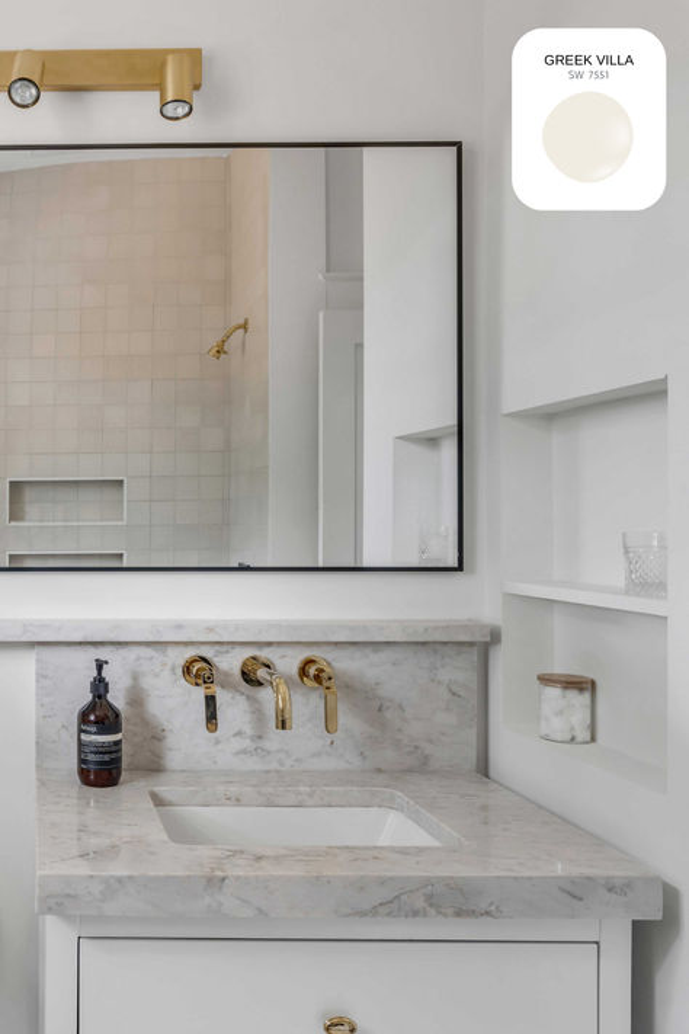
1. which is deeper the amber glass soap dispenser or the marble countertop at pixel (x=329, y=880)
The amber glass soap dispenser is further.
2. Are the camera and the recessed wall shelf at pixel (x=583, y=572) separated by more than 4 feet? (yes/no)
Yes.
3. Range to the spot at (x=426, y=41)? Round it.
The spot at (x=426, y=41) sits about 8 feet away.
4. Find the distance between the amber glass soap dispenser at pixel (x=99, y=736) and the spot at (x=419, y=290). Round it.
It's about 3 feet.
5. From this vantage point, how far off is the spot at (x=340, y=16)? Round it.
About 8 feet from the camera.
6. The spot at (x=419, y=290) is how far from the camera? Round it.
Its depth is about 8 feet.
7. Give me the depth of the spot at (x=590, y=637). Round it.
Looks like 7 feet.
